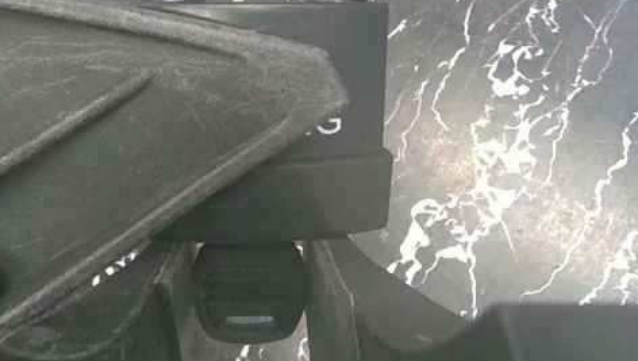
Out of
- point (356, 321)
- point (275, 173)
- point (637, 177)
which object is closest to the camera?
point (356, 321)

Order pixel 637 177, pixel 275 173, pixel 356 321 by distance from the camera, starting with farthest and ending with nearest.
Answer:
pixel 637 177
pixel 275 173
pixel 356 321

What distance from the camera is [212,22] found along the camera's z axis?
0.104 metres

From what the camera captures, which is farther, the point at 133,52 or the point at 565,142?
the point at 565,142

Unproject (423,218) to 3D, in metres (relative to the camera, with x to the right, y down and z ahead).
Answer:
(0.077, 0.028, 0.453)

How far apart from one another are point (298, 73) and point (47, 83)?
0.043 m

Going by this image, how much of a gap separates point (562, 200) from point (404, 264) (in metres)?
0.121

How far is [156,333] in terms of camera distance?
9.7cm

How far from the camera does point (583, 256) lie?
0.434 metres

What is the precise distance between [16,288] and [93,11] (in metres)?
0.050

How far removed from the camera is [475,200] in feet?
1.471

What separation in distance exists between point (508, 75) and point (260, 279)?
36.9cm

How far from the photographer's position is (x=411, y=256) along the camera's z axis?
1.486ft

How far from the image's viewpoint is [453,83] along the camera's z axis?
0.456 metres

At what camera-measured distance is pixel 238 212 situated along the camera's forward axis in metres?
0.118

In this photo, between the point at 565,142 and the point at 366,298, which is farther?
the point at 565,142

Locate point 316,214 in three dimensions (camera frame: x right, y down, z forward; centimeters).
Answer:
(-0.1, 0.7, 12.2)

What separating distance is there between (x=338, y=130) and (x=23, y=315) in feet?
0.221

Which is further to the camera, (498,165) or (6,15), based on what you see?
(498,165)

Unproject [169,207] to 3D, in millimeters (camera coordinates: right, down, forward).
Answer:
(-26, 5, 101)

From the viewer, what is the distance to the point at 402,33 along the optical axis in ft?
1.526

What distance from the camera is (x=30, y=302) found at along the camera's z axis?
0.318 ft
